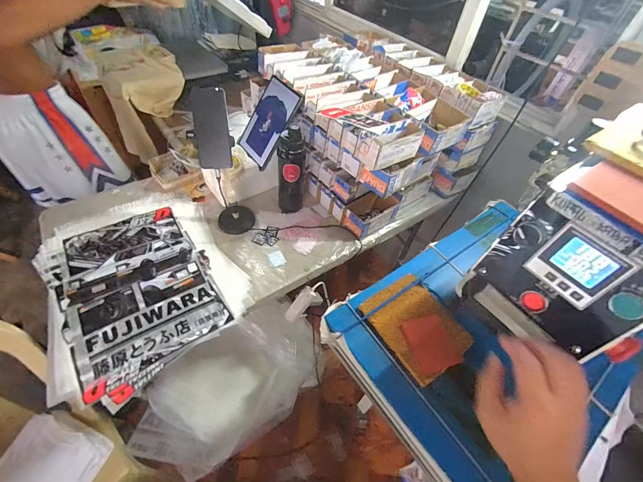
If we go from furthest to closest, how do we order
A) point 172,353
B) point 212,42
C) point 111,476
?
point 212,42
point 111,476
point 172,353

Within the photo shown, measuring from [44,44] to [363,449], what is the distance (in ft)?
9.024

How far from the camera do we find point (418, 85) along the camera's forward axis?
0.966 metres

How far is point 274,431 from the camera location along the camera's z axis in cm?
122.3

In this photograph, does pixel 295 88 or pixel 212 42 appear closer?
pixel 295 88

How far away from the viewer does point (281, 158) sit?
0.848 metres

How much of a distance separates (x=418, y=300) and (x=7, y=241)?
7.941 feet

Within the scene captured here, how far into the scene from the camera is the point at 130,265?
81.4cm

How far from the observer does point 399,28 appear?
206.8cm

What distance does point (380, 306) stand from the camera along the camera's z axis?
1.895 ft

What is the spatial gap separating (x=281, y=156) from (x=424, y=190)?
543 mm

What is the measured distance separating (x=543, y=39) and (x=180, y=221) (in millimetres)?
1612

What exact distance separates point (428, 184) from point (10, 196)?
2472 mm

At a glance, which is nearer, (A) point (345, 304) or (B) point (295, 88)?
(A) point (345, 304)

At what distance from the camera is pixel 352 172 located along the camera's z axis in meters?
0.888

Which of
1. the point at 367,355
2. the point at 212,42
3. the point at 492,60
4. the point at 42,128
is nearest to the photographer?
the point at 367,355

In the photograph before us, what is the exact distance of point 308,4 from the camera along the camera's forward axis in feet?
5.500

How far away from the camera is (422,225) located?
1400 mm

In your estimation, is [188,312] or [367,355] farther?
[188,312]

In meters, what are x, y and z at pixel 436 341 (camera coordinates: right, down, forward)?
(0.201, 0.177, 0.541)

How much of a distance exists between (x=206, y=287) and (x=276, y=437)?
2.612 feet

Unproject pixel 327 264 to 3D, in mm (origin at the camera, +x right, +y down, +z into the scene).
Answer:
(16, 68, 891)

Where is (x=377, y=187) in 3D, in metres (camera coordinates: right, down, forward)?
(0.151, -0.145, 0.832)
